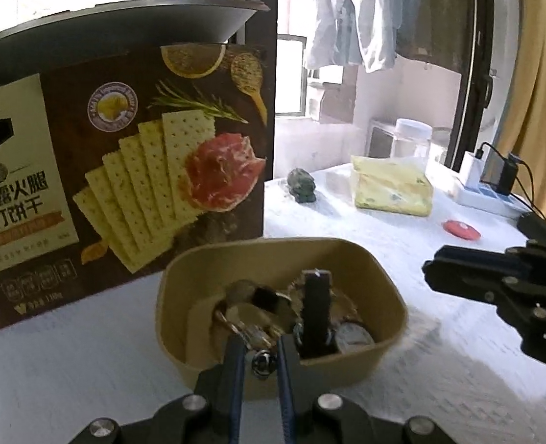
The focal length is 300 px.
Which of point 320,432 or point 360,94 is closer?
point 320,432

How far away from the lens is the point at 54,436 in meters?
0.13

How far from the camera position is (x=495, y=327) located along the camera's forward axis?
23.4cm

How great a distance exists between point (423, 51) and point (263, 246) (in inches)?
68.50

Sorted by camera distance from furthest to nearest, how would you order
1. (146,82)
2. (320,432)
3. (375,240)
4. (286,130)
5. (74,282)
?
(286,130) → (375,240) → (74,282) → (146,82) → (320,432)

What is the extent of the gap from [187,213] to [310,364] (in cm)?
18.7

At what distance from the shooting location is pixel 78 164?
19.8cm

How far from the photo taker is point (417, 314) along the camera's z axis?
0.25 meters

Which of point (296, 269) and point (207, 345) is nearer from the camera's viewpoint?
point (207, 345)

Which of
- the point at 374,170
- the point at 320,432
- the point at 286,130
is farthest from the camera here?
the point at 286,130

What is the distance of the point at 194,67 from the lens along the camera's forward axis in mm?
219

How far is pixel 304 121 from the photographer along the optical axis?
2140 millimetres

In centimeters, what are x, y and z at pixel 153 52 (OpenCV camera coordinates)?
(-8.8, -13.4, 19.3)

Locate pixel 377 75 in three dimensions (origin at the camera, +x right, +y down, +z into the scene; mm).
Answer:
(828, -1186, 2102)

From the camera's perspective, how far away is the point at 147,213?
0.26m

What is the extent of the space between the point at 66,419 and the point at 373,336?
24.5 centimetres

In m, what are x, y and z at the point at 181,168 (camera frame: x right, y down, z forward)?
(-0.080, -0.049, 0.256)

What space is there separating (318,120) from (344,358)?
7.218 feet

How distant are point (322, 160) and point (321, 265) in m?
2.20

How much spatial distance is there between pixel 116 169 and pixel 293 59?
7.273 ft

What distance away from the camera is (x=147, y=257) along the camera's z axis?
27.5 centimetres

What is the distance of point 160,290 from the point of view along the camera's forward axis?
19.2 centimetres

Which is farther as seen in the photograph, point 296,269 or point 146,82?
point 296,269
